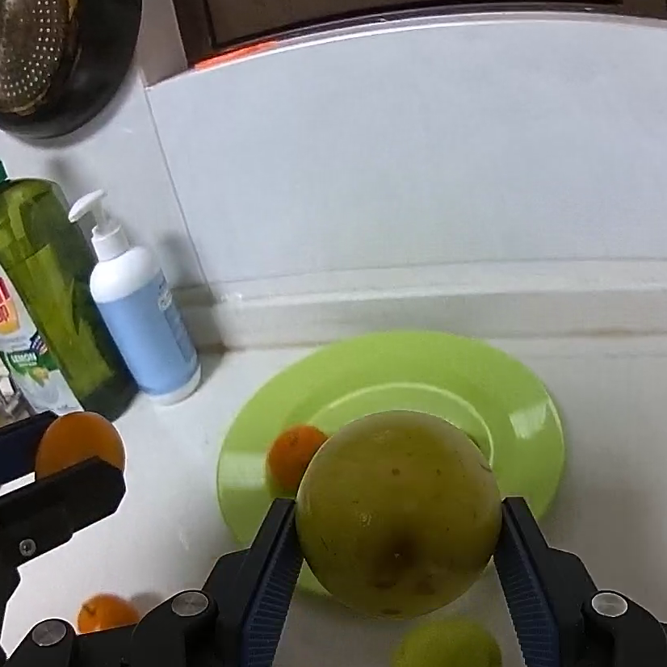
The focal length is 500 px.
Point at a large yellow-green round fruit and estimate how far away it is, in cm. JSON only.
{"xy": [397, 502], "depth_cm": 9.4}
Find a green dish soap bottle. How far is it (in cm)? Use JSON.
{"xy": [25, 265], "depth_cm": 28.7}
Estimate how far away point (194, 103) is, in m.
0.31
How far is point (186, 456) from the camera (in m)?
0.35
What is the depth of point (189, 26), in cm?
32.5
